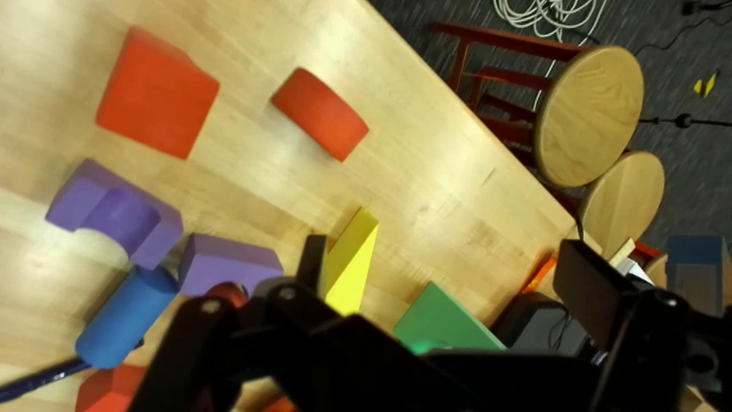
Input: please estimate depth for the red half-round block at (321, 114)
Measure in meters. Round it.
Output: 0.32
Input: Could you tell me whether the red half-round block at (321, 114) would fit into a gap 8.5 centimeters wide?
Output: Yep.
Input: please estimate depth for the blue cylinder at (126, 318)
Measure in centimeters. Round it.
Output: 31
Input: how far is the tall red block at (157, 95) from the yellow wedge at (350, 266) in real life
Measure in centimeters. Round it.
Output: 24
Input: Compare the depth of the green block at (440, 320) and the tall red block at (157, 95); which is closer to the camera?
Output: tall red block
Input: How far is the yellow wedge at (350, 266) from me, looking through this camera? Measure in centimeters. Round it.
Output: 37
